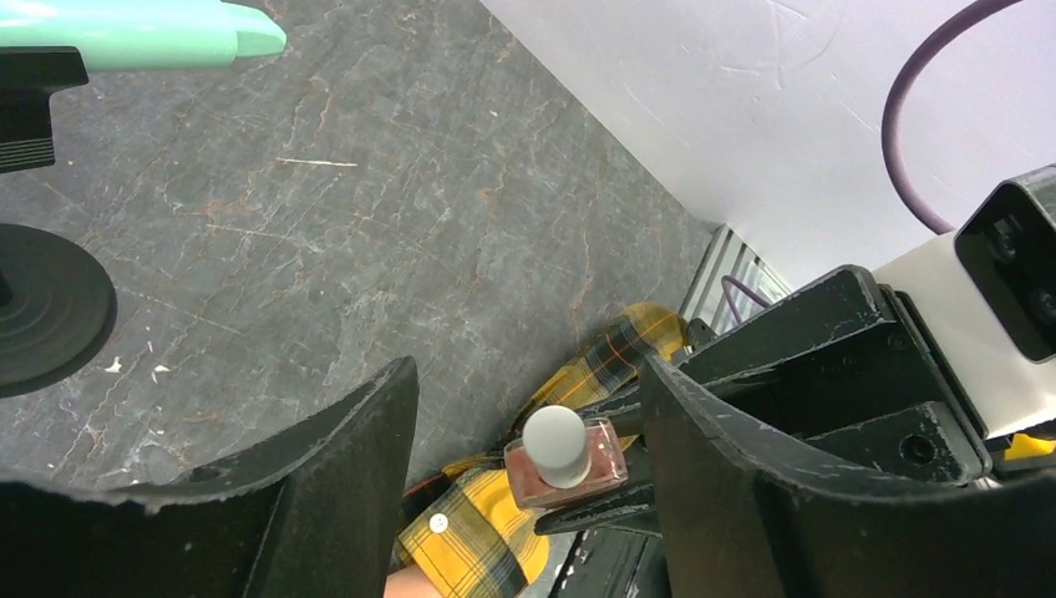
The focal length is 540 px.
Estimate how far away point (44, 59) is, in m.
0.19
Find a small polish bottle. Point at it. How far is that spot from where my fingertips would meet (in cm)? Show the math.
Where the fingertips would meet: pixel (529, 367), depth ~ 14.9 cm
Small polish bottle: pixel (565, 464), depth ~ 14.6 cm
Ahead = object depth - fingertip depth = 14.6 - 14.9 = -0.3 cm
Right of the fingertips ~ 1.0 cm
Down from the fingertips ~ 2.6 cm
Straight-line distance = sqrt(ahead**2 + right**2 + down**2) = sqrt((-0.3)**2 + 1.0**2 + 2.6**2) = 2.8 cm
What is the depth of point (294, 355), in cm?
40.6
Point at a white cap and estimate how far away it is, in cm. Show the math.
Location: (556, 429)
Edge pixels: (523, 447), (587, 447)
Size in pixels = 587 - 523 = 64 px
Physical size ~ 1.7 cm
Depth = focal length * physical size / size in pixels = 540 * 1.7 / 64 = 14.3 cm
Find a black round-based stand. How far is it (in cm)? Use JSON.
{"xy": [56, 287], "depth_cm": 33.2}
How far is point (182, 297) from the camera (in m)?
0.38
